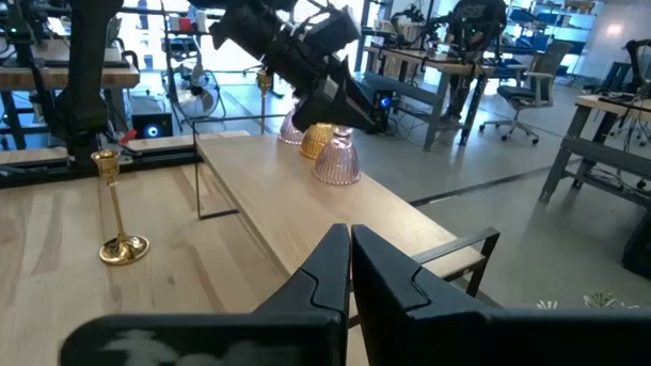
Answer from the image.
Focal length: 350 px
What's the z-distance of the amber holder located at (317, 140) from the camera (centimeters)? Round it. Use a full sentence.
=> The distance between the lens and the amber holder located at (317, 140) is 53 centimetres.
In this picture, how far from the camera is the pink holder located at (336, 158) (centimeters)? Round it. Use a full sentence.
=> The z-distance from the camera to the pink holder located at (336, 158) is 48 centimetres.
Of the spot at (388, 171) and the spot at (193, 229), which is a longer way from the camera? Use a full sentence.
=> Depth comparison of the spot at (388, 171) and the spot at (193, 229): the farther is the spot at (388, 171).
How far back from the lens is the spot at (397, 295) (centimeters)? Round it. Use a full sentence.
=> The distance from the camera to the spot at (397, 295) comes out to 6 centimetres.
